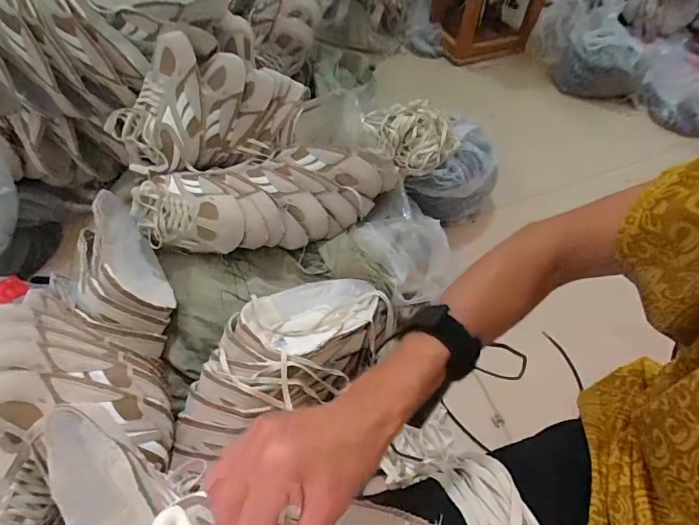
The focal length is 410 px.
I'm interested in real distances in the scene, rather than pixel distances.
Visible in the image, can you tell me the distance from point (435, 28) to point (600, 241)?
51.06 inches

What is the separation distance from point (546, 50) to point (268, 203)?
4.113 ft

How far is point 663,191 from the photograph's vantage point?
10.05 inches

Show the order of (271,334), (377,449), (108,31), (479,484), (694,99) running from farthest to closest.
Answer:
(694,99) > (108,31) > (271,334) > (479,484) > (377,449)

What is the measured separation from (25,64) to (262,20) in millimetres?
547

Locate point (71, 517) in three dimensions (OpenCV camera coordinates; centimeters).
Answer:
(-31.8, 29.1, 46.2)

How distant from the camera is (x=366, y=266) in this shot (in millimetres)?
713

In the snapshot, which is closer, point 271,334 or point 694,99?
point 271,334

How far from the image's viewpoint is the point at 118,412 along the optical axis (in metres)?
0.502

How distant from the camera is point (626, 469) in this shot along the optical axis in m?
0.288

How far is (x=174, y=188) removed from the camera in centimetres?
71.3

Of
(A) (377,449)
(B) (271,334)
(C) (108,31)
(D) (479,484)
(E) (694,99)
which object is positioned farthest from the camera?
(E) (694,99)

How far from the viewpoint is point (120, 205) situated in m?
0.728

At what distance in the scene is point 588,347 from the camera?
2.450ft

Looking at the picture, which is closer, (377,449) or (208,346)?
(377,449)

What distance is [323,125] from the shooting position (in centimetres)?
104.1

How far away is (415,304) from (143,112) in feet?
1.953

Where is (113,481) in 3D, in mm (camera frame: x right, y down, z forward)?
(-268, 248, 459)

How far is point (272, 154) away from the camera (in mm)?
839

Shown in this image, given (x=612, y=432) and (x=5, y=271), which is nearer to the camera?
(x=612, y=432)

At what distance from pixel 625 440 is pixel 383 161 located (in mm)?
651

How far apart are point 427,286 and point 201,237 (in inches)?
15.86

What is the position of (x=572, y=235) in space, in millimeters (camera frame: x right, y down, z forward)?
(169, -20, 311)
